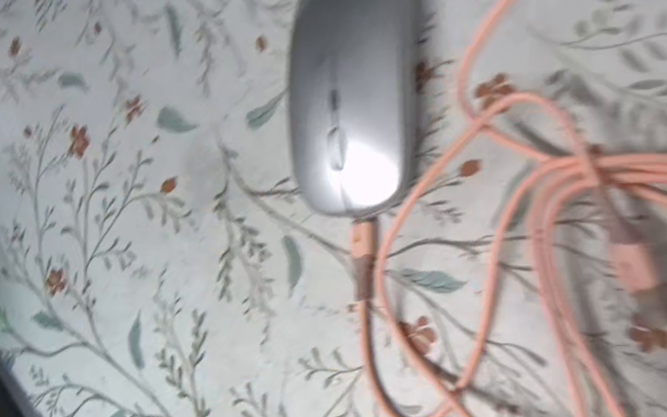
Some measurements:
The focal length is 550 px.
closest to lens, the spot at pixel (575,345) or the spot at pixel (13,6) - The spot at pixel (575,345).
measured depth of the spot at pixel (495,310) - 20.0 cm.
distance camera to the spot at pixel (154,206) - 32.0 cm.
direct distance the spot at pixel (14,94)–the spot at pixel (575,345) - 38.3 cm.
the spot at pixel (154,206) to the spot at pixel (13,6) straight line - 19.9 cm.
